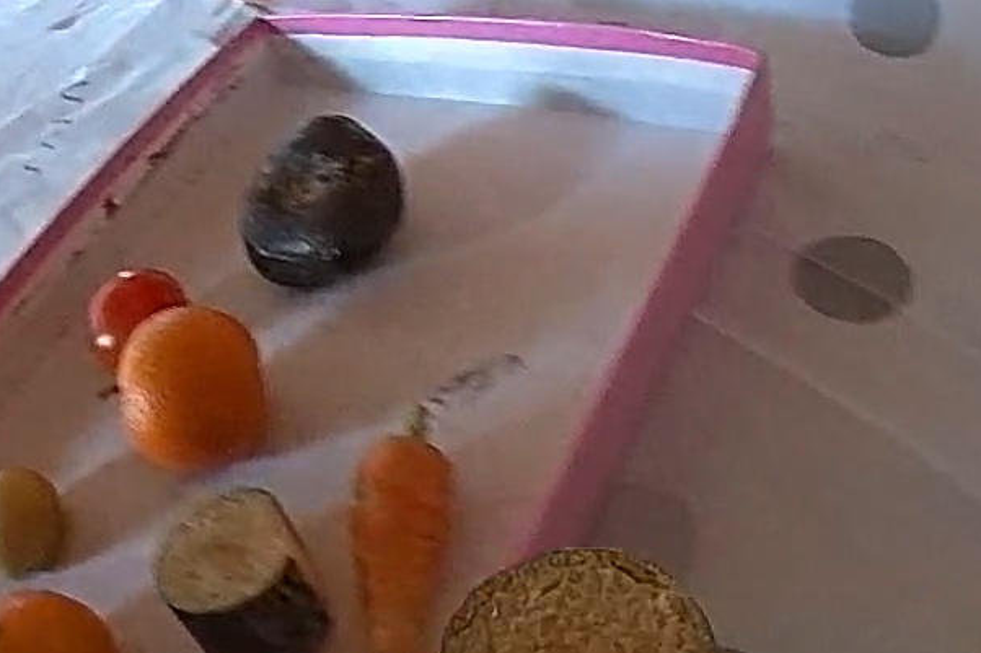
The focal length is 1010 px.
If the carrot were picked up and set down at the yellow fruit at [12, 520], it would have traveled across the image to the left.
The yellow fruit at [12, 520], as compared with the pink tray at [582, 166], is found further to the left in the image.
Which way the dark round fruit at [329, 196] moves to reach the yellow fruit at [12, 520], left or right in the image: left.
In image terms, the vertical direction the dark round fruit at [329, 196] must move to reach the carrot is down.
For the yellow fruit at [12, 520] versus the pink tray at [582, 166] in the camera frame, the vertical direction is down.
